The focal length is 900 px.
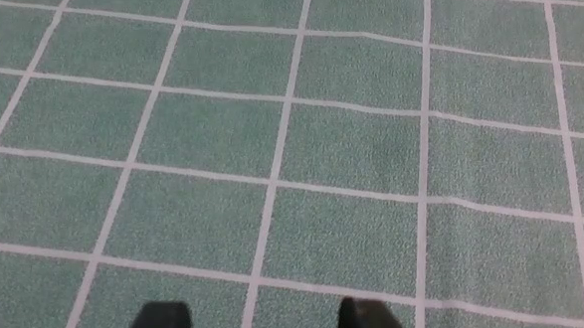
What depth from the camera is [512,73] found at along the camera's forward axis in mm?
354

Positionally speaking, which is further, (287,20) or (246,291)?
(287,20)

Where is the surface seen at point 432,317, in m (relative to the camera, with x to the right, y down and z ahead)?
(0.041, 0.046, 0.273)

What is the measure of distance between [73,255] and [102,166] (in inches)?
1.54

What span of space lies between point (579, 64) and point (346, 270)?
143 millimetres

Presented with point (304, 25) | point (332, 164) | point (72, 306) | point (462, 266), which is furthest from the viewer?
point (304, 25)

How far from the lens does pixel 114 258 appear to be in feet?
0.918

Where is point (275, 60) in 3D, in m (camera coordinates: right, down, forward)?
(-0.007, -0.041, 0.351)

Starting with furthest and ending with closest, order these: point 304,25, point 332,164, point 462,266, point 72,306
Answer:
point 304,25
point 332,164
point 462,266
point 72,306

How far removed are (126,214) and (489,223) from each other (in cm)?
11.9

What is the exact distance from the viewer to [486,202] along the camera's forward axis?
0.307m

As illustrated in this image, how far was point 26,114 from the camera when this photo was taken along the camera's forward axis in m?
0.322

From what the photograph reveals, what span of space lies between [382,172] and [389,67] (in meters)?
0.057

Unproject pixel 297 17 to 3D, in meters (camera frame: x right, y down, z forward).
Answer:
(0.002, -0.061, 0.372)

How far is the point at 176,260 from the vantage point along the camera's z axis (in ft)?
0.922

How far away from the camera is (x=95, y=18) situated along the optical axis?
36.3 centimetres

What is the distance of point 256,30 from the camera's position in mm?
364

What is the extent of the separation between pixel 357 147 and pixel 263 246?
2.22 inches

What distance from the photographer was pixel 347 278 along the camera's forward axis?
281 millimetres

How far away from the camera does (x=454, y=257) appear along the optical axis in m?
0.289

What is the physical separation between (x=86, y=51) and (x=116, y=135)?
1.98 inches

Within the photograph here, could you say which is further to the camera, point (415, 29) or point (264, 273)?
point (415, 29)

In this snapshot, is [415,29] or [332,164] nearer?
[332,164]
